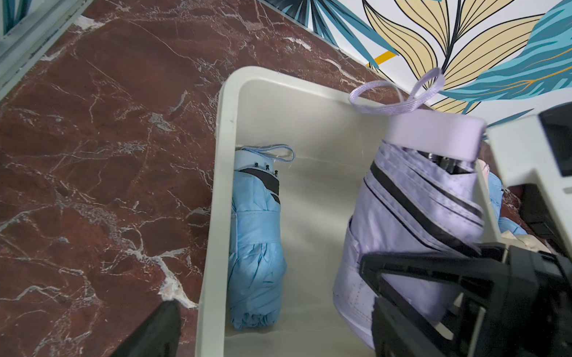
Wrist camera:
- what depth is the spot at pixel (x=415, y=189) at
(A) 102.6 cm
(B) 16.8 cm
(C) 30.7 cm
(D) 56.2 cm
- B
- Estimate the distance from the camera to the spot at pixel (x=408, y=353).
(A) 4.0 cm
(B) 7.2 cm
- B
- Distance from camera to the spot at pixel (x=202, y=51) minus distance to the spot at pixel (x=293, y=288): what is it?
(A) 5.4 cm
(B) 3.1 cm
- A
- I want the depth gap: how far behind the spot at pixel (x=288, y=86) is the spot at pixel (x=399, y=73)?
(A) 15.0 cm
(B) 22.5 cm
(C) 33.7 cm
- C
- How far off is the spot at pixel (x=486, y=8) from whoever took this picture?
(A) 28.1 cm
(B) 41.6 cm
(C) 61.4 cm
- B
